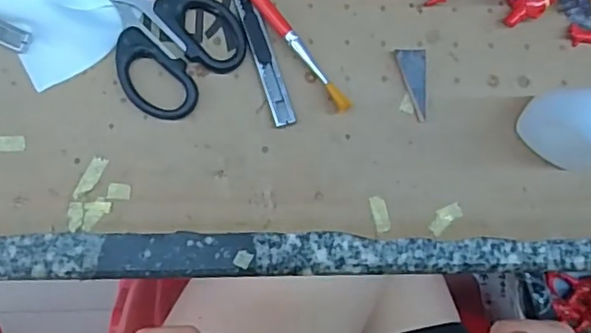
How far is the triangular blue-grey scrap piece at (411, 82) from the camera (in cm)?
32.0
